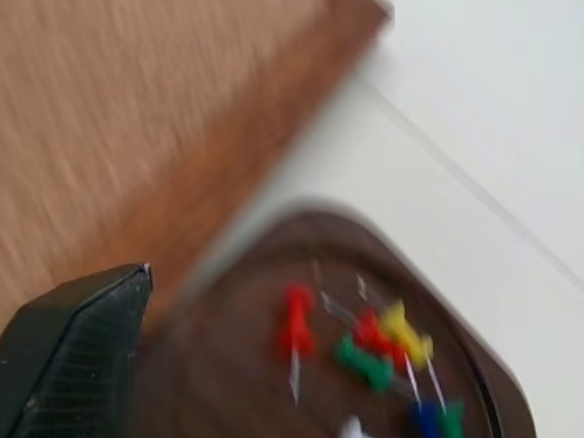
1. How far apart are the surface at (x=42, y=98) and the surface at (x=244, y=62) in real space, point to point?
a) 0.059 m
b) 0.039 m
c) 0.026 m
a) 0.059 m
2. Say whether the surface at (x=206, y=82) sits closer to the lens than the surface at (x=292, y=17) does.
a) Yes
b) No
a) Yes
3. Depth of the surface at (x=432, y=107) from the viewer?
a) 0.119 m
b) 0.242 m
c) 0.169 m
b) 0.242 m
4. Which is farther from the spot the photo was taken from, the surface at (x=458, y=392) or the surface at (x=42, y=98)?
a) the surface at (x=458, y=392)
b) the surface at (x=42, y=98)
a) the surface at (x=458, y=392)
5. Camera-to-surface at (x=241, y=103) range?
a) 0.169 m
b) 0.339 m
a) 0.169 m
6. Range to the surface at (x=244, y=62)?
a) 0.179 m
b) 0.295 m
a) 0.179 m
